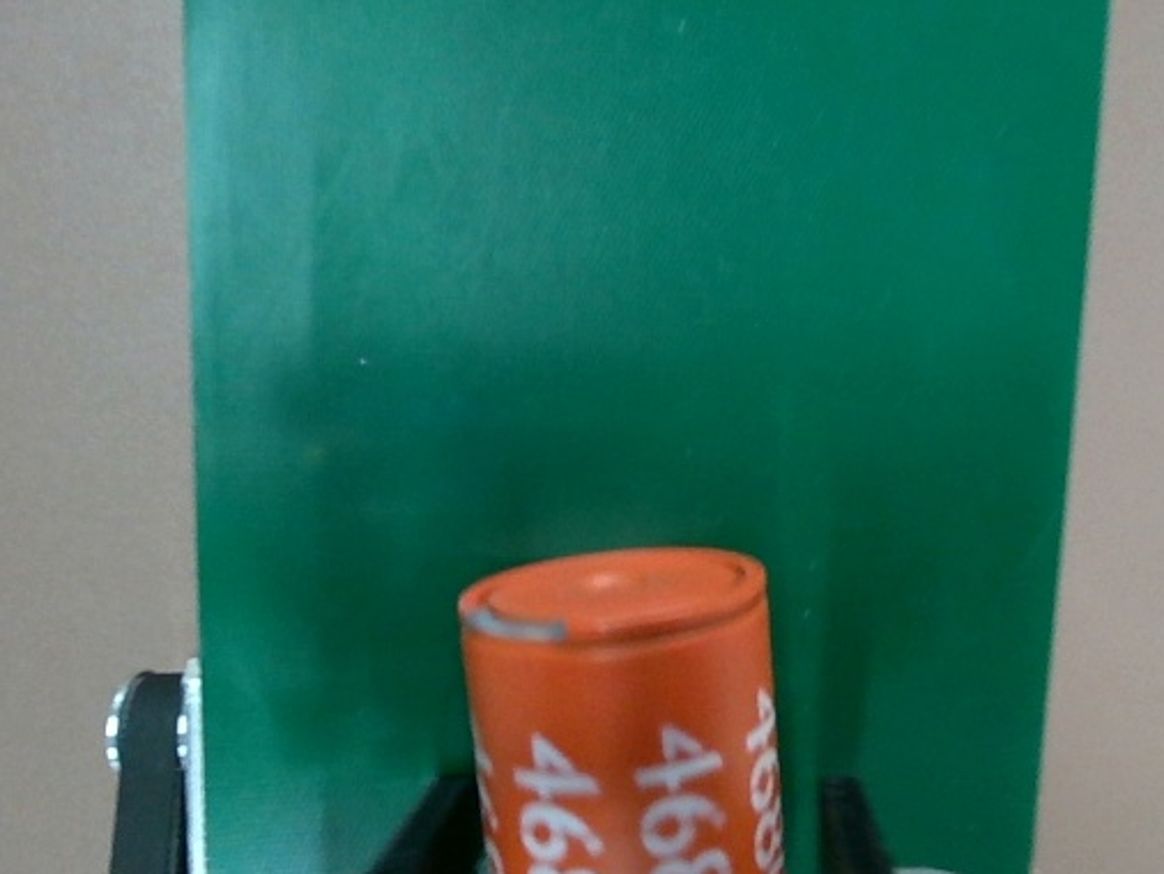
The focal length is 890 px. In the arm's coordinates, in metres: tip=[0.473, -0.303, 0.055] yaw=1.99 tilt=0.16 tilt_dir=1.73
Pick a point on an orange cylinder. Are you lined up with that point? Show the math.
Orange cylinder: pixel (633, 796)
Going straight down, the gripper lands at: (648, 821)
Error right in the image ≈ -0.004 m
Error up in the image ≈ 0.029 m
Image right, in the arm's axes = (cos(yaw), sin(yaw)) = (cos(1.99), sin(1.99)) = (-0.407, 0.913)
Image up, in the arm's axes = (-sin(yaw), cos(yaw)) = (-0.913, -0.407)
Move = error right × image right + error up × image up = -0.004 × (-0.407, 0.913) + 0.029 × (-0.913, -0.407) = (-0.025, -0.015) m
Goal = tip + move = (0.473, -0.303) + (-0.025, -0.015) = (0.448, -0.318) m
Length of the move = √((-0.025)² + (-0.015)²) = 0.029 m
Lined up (within 0.02 m)? 0.029 ≥ 0.02, so no
